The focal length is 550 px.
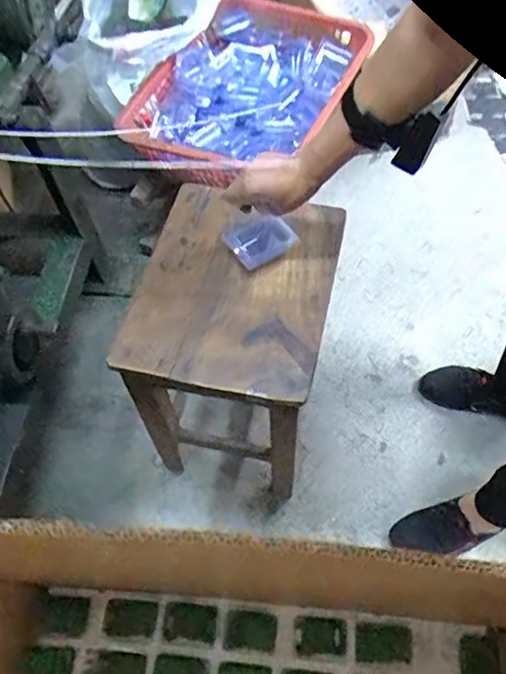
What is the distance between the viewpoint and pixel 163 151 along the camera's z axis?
1127mm

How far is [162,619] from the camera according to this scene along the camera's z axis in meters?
0.674

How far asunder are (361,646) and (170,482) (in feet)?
1.677

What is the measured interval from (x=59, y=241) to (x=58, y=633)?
0.768 m

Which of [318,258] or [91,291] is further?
[91,291]

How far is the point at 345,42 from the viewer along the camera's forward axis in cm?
119.8

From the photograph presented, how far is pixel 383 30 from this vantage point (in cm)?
170.4

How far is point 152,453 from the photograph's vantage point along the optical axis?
3.638ft

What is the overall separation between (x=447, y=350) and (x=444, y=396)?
0.130 metres

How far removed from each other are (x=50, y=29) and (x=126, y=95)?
0.207m

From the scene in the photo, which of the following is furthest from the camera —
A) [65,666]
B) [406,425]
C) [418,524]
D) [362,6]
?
[362,6]

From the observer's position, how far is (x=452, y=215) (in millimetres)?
1444

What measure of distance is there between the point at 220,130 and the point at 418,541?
0.904 meters

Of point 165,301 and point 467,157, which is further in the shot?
point 467,157

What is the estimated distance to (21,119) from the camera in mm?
798

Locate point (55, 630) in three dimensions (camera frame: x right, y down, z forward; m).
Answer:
(-0.244, 0.363, 0.680)

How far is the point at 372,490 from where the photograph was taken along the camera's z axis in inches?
41.63

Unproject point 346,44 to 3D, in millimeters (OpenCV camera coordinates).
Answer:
(207, -648, 1198)

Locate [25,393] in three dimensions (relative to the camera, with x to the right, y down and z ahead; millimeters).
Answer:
(-393, 97, 949)

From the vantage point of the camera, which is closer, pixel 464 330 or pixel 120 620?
pixel 120 620

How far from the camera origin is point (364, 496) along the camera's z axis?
1.050 m

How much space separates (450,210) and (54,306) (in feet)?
3.384

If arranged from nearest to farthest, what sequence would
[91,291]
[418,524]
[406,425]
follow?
[418,524], [406,425], [91,291]
